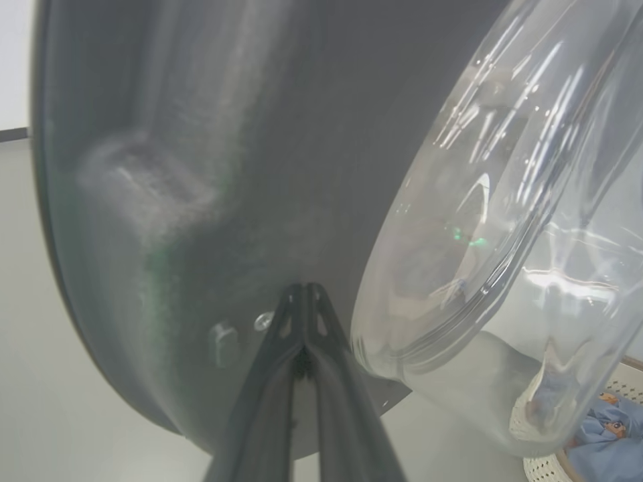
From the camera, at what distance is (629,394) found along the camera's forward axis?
0.466 meters

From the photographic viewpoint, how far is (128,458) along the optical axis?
1.660ft

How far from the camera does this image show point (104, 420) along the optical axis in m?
0.540

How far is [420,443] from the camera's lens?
0.523 meters

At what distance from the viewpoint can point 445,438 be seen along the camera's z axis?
527 mm

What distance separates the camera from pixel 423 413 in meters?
0.555

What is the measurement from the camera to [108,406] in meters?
0.549
